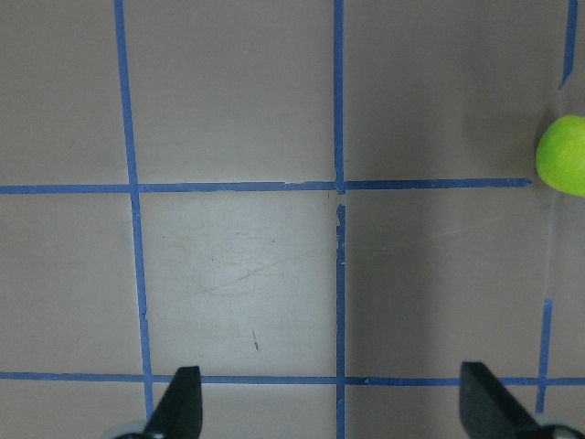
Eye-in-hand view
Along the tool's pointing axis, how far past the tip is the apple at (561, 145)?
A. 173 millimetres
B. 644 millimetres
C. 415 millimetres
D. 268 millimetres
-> D. 268 millimetres
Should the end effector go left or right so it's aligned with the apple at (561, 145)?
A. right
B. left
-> A. right
